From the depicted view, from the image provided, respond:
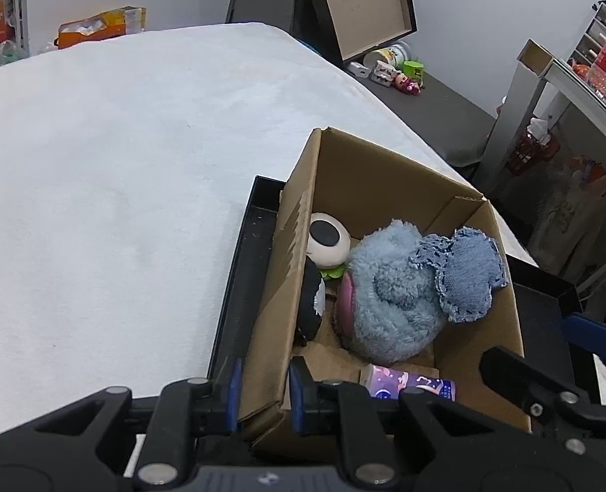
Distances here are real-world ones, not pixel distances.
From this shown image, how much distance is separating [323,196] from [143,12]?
1371 mm

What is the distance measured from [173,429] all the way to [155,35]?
651mm

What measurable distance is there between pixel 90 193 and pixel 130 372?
0.172 meters

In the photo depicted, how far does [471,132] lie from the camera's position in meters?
0.701

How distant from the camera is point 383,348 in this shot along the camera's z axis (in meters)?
0.232

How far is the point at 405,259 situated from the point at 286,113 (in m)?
0.297

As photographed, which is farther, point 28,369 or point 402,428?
point 28,369

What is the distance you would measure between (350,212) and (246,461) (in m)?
0.206

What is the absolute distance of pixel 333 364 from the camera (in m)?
0.240

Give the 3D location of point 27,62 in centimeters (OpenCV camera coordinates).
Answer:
(-41.1, -29.9, 40.3)

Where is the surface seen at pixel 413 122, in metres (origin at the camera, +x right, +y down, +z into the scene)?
(0.201, -0.223, 0.625)

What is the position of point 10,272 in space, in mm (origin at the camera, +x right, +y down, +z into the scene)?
(-222, 16, 218)

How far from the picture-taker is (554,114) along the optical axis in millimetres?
678

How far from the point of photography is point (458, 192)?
0.917 ft

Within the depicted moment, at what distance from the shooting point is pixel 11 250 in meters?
0.229

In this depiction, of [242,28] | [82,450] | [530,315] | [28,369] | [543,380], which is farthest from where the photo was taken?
[242,28]

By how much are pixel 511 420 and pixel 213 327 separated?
0.206m

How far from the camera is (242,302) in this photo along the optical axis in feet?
0.867

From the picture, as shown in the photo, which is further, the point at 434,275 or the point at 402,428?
the point at 434,275

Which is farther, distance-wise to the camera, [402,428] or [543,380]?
[543,380]

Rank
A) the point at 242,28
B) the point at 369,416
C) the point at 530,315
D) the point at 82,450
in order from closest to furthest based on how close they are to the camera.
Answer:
1. the point at 82,450
2. the point at 369,416
3. the point at 530,315
4. the point at 242,28

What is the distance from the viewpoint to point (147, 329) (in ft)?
0.760

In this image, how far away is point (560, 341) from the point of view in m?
0.358
